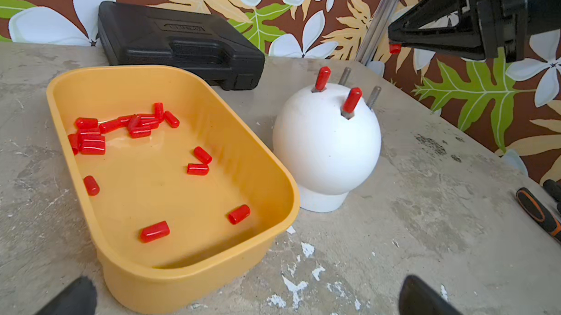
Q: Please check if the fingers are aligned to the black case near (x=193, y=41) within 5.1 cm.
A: No
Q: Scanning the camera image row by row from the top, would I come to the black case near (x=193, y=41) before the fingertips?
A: Yes
